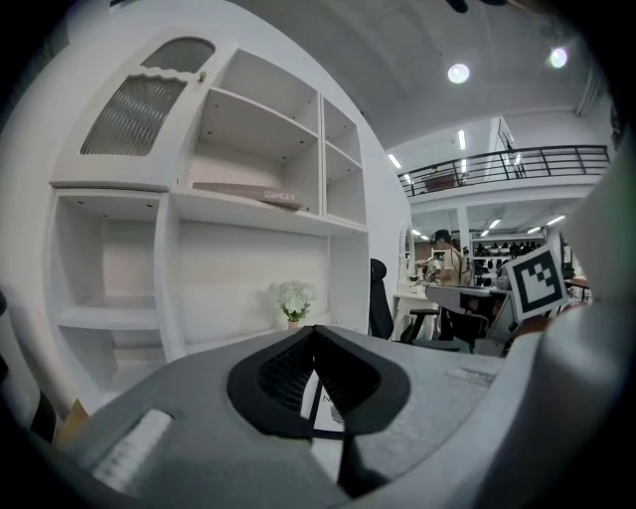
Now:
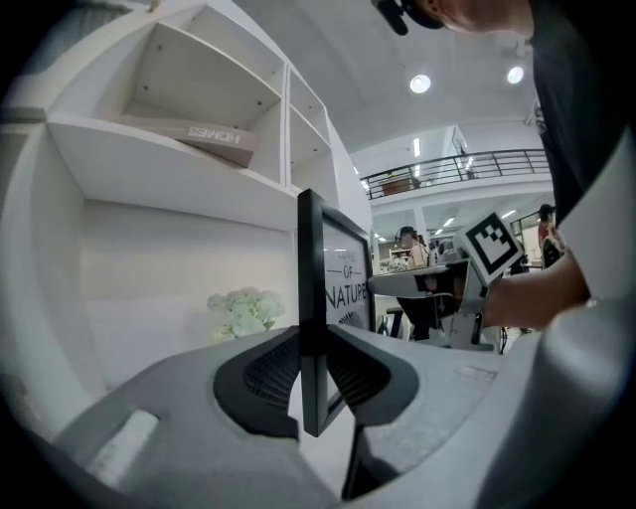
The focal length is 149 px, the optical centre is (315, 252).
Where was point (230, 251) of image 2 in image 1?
[282, 252]
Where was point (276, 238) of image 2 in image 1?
[316, 242]
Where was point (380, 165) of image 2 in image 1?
[423, 159]
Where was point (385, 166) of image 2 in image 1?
[428, 160]
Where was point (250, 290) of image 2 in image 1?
[296, 282]
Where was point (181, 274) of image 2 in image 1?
[249, 268]
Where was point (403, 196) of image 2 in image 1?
[447, 194]
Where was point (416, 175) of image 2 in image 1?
[462, 171]
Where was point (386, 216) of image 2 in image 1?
[427, 214]
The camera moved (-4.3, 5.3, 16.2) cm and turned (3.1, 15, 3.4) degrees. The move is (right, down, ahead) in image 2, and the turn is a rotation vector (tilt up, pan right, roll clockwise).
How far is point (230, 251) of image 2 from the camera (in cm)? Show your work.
Match in image 1: (282, 252)
Lens distortion: too large to triangulate
Depth by eye ≈ 43.1 cm
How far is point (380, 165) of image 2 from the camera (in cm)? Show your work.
Match in image 1: (423, 159)
Lens distortion: too large to triangulate
Depth by eye ≈ 440.2 cm
